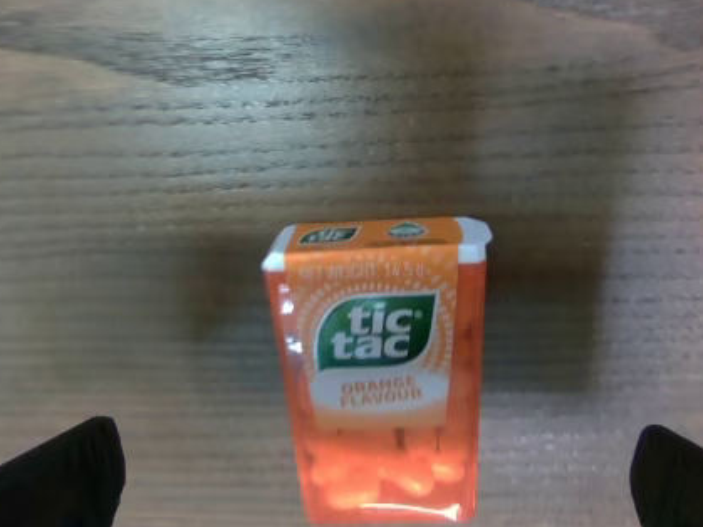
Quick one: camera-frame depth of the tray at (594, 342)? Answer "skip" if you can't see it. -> skip
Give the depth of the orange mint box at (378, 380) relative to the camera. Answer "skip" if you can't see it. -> Approx. 3.9 inches.
